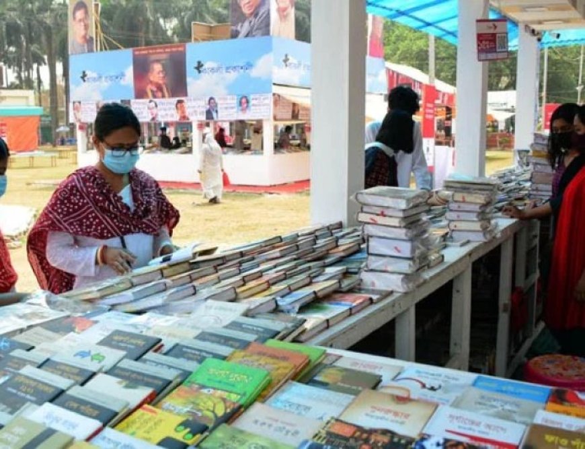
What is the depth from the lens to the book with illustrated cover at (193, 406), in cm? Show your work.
Opposite edges: (155, 404), (240, 409)
Actual size across the view ≈ 14.4 cm
Size in the image = √((240 − 155)² + (409 − 404)²) = 85 px
Focal length ≈ 650 px
Distance from the camera = focal length × actual size / size in the image = 650 × 14.4 / 85 = 110.1 cm
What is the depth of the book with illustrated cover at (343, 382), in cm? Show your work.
Opposite edges: (311, 374), (377, 386)
Actual size across the view ≈ 12.9 cm
Size in the image = √((377 − 311)² + (386 − 374)²) = 67 px
Distance from the camera = focal length × actual size / size in the image = 650 × 12.9 / 67 = 125.1 cm
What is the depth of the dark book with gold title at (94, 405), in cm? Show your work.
Opposite edges: (63, 392), (122, 418)
Actual size across the view ≈ 10.7 cm
Size in the image = √((122 − 63)² + (418 − 392)²) = 64 px
Distance from the camera = focal length × actual size / size in the image = 650 × 10.7 / 64 = 108.7 cm
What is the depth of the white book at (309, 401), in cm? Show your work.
Opposite edges: (265, 402), (353, 396)
Actual size across the view ≈ 15.7 cm
Size in the image = √((353 − 265)² + (402 − 396)²) = 88 px
Distance from the camera = focal length × actual size / size in the image = 650 × 15.7 / 88 = 116.0 cm
